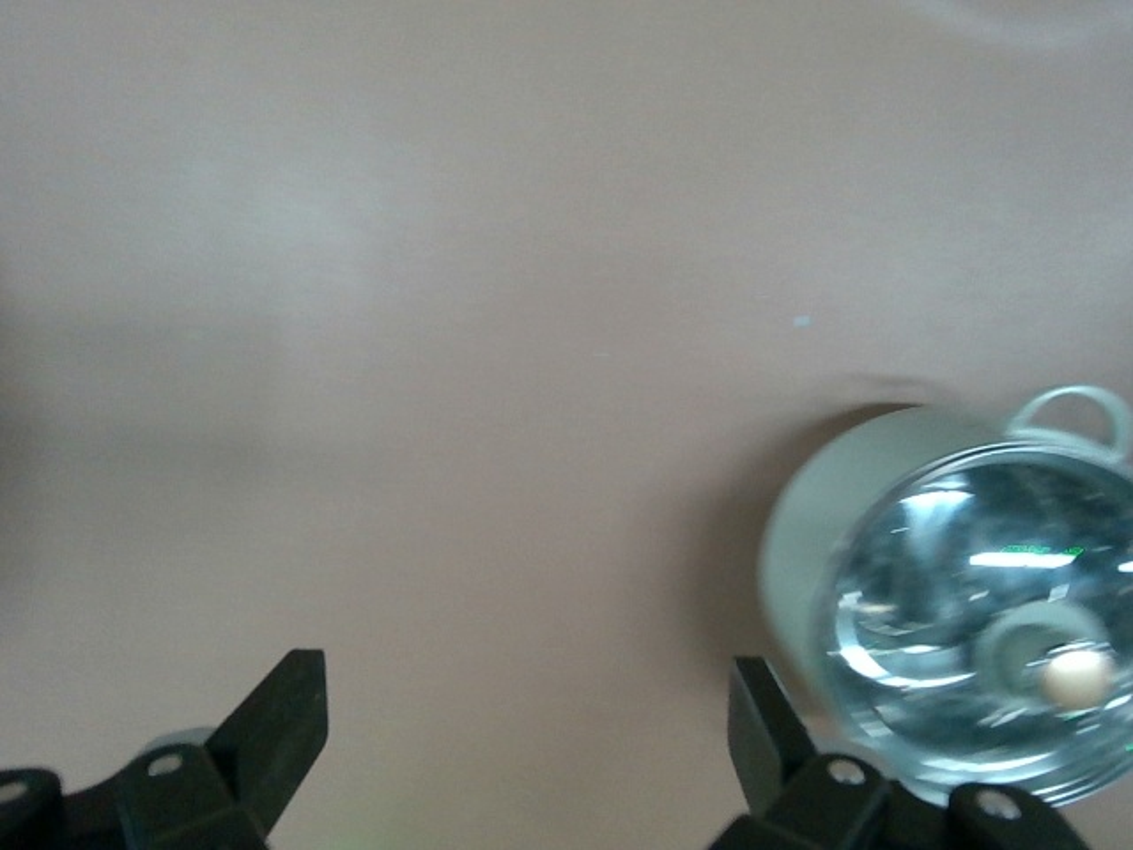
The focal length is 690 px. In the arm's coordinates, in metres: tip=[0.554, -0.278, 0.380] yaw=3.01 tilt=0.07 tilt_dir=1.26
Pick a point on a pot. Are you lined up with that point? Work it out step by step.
Pot: pixel (797, 551)
Where the gripper would land: (565, 435)
Error right in the image ≈ 0.162 m
Error up in the image ≈ -0.073 m
Image right, in the arm's axes = (cos(yaw), sin(yaw)) = (cos(3.01), sin(3.01)) = (-0.991, 0.131)
Image up, in the arm's axes = (-sin(yaw), cos(yaw)) = (-0.131, -0.991)
Move = error right × image right + error up × image up = 0.162 × (-0.991, 0.131) + (-0.073) × (-0.131, -0.991) = (-0.151, 0.094) m
Goal = tip + move = (0.554, -0.278) + (-0.151, 0.094) = (0.403, -0.184) m
Length of the move = √((-0.151)² + 0.094²) = 0.178 m
Lined up (within 0.02 m)? 0.178 ≥ 0.02, so no
